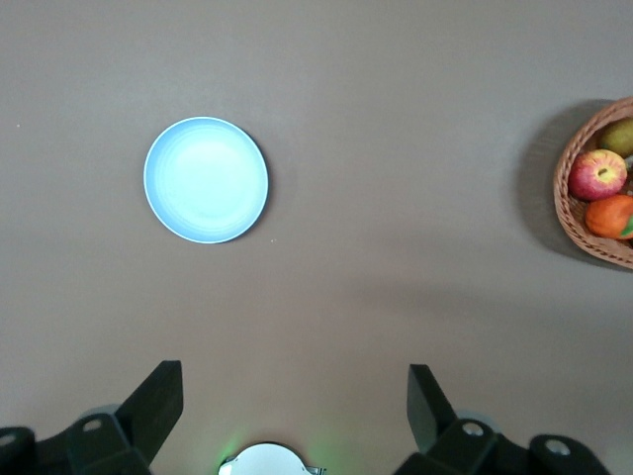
### What distance separates the blue plate near (206, 179) from the apple near (596, 175)?
0.586 m.

### Estimate the distance between the camera and the apple near (596, 175).
0.540 m.

### Estimate the camera's range to the spot at (423, 429).
0.126 m.

### distance from camera to the blue plate near (206, 179)?
0.625 m.

### Could you check which is nearer to the camera, the spot at (299, 430) or the spot at (44, 55)?
The spot at (44, 55).

### Length of the straight line joining the spot at (595, 289) and the spot at (299, 430)?
0.584 m.

